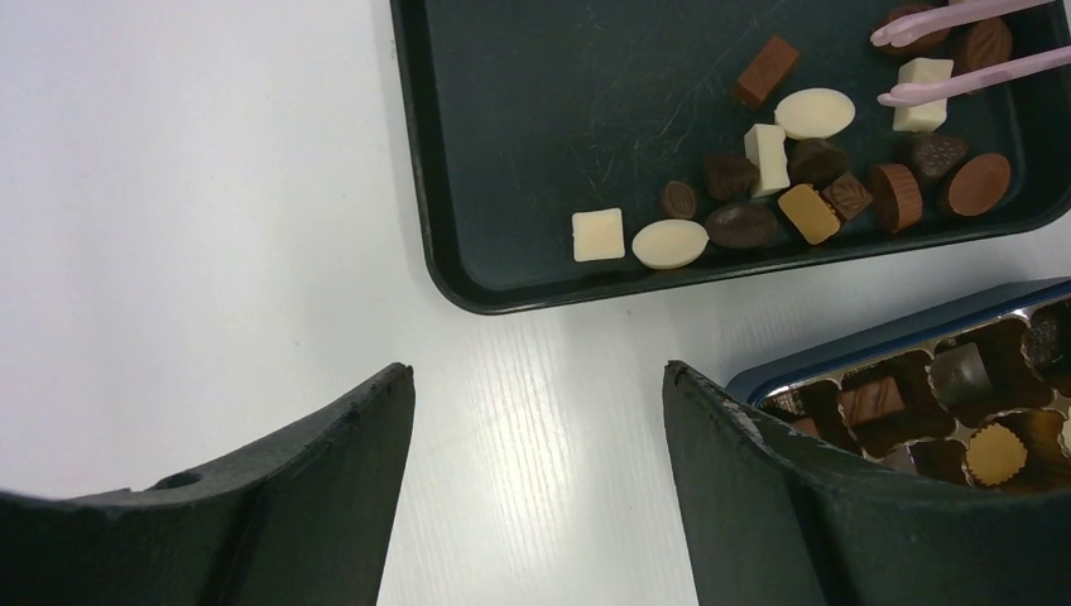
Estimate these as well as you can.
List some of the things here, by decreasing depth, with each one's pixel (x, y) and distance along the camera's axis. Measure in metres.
- black tray: [524, 118], 0.325 m
- white rectangular chocolate: [598, 235], 0.299 m
- brown oval chocolate: [678, 200], 0.299 m
- white oval chocolate: [664, 244], 0.297 m
- brown rectangular chocolate: [778, 58], 0.293 m
- brown oval chocolate: [739, 225], 0.290 m
- white oval chocolate: [811, 112], 0.289 m
- white rectangular chocolate: [763, 144], 0.288 m
- brown oval chocolate: [926, 44], 0.286 m
- dark brown chocolate: [728, 178], 0.286 m
- pink tongs: [904, 30], 0.285 m
- dark brown chocolate: [846, 195], 0.285 m
- dark brown chocolate: [817, 163], 0.283 m
- white rectangular chocolate: [926, 118], 0.283 m
- brown oval chocolate: [989, 43], 0.280 m
- dark brown chocolate: [930, 157], 0.280 m
- brown oval chocolate: [984, 179], 0.276 m
- round brown chocolate: [897, 205], 0.276 m
- dark brown chocolate: [880, 398], 0.275 m

